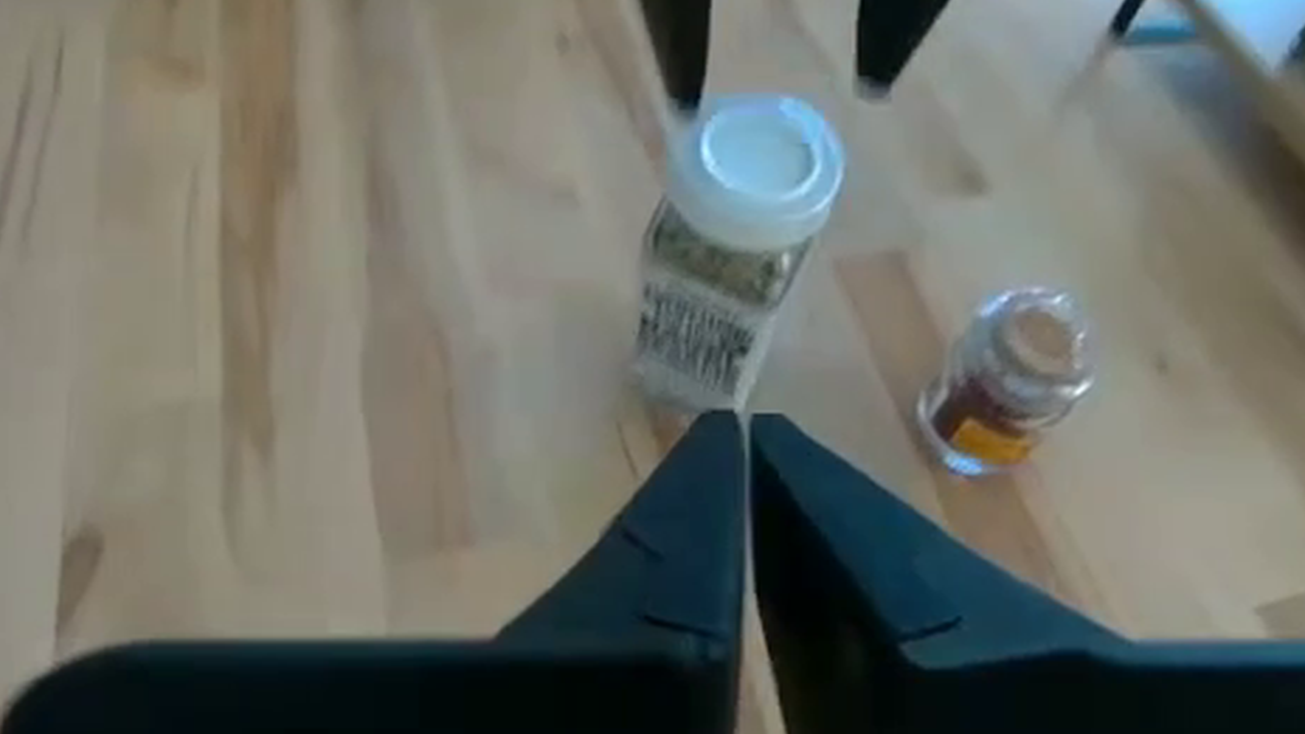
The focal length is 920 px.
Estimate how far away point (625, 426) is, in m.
0.306
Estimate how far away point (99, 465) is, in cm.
27.9
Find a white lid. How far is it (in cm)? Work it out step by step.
Pixel: (760, 150)
Edges: (667, 172), (842, 172)
Size in the image = 842 − 667 = 175 px
True size ≈ 4.5 cm
Depth = focal length × true size / size in the image = 920 × 4.5 / 175 = 23.7 cm
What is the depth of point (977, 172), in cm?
39.4
